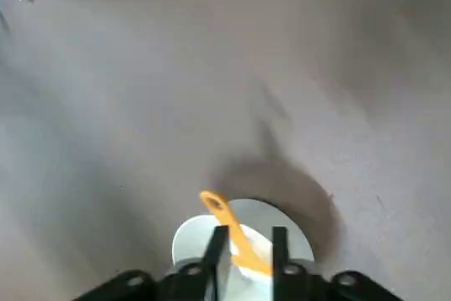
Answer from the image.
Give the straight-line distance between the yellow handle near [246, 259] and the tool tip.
Roughly 82 mm.
